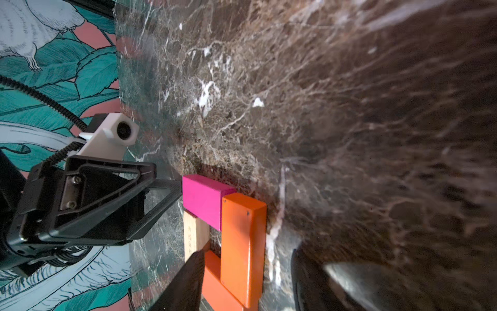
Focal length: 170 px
**Question:** Determine if the end effector, advanced 27 mm along its pointing direction, would still be short of the magenta block near (204, 191).
**Answer:** yes

**Question:** Work out how far left or right the orange block near (244, 211) is from the claw. In mm, please.
**Answer:** left 2 mm

**Question:** Give the along-axis distance from the fingertip plane to the orange block near (244, 211). In mm, please.
**Answer:** about 19 mm

